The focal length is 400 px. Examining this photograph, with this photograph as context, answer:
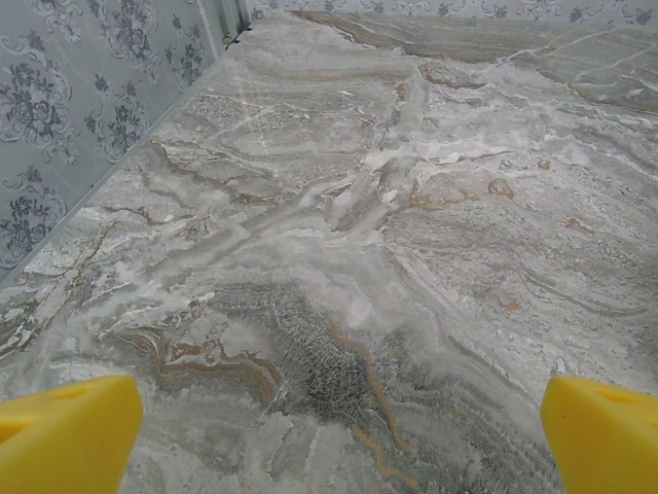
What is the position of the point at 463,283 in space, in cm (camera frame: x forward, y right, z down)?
(18.5, 5.9, 1.6)

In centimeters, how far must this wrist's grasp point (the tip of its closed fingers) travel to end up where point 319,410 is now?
6.8

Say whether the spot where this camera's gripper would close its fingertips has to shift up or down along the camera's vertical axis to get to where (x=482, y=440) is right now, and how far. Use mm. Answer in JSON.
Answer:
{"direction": "down", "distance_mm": 34}

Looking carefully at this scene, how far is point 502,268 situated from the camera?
0.617 feet

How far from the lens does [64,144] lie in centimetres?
29.8

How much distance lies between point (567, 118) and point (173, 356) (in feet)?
0.876

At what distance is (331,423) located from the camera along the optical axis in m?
0.151

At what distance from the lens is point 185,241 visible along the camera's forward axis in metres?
0.216

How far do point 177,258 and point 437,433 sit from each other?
0.148 m

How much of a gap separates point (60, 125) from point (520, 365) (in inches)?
13.18

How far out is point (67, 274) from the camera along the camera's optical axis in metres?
0.208

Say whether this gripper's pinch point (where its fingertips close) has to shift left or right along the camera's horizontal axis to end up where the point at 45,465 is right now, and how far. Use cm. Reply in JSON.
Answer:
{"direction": "left", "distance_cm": 4.9}

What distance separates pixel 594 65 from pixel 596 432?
0.310 metres

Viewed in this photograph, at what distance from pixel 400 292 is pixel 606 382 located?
0.282 ft

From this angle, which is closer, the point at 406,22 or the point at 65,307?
the point at 65,307

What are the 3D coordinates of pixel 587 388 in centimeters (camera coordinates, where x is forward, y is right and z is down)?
(8.0, 5.1, 2.8)

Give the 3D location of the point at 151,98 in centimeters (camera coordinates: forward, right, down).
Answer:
(37.4, -17.0, -13.9)

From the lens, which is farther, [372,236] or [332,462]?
[372,236]

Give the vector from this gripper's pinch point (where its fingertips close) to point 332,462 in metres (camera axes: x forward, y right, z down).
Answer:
(0.050, -0.002, 0.041)

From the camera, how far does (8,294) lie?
203 millimetres

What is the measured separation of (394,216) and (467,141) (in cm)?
7.9

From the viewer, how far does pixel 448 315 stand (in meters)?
0.175

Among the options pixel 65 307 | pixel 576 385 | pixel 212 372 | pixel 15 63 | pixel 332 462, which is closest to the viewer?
pixel 576 385

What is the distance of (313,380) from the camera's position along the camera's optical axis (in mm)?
162

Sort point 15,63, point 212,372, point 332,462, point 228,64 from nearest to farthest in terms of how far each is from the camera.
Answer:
point 332,462 → point 212,372 → point 15,63 → point 228,64

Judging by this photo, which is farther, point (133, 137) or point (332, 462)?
point (133, 137)

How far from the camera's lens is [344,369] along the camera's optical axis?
0.164 meters
